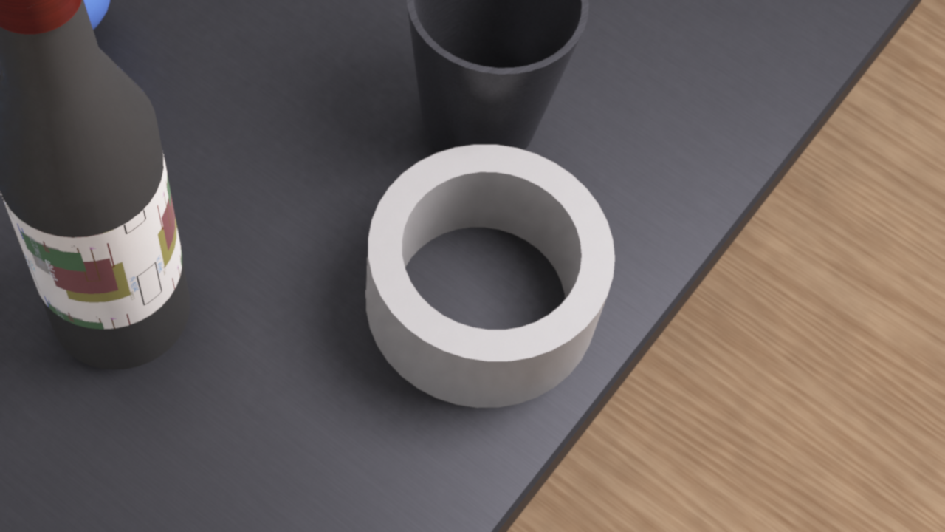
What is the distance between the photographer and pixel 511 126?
2.140 feet

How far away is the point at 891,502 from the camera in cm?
138.1

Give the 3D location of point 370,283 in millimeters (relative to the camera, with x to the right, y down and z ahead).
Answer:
(-43, 7, 615)

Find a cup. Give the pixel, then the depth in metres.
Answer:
(494, 41), 0.692 metres

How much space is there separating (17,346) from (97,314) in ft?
0.226

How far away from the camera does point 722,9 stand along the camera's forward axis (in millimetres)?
746

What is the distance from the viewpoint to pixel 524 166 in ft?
2.080

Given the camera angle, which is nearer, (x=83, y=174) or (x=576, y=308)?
(x=83, y=174)

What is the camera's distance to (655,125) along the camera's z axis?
709mm

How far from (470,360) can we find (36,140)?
195mm

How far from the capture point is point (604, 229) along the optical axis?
24.50 inches

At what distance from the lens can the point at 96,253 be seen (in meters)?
0.536

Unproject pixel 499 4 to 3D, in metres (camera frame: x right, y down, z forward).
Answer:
(0.012, -0.121, 0.672)

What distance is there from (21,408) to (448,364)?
181 millimetres

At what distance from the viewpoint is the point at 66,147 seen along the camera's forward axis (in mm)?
488

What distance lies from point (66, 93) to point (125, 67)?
23.2cm

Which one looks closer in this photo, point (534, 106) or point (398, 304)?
point (398, 304)

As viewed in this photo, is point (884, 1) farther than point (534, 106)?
Yes
